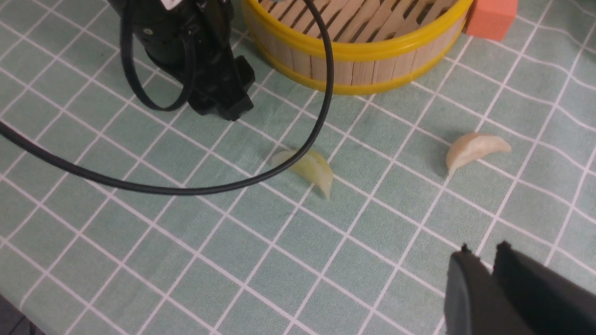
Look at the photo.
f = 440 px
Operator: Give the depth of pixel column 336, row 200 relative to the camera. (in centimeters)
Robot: about 38.0 centimeters
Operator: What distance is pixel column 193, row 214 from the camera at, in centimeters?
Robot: about 38.5 centimeters
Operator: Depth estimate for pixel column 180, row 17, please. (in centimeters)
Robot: about 29.8 centimeters
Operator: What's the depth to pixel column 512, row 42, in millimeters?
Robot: about 427 millimeters
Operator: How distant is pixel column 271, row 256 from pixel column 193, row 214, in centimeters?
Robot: about 7.8 centimeters
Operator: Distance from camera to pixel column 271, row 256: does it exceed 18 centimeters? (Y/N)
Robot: Y
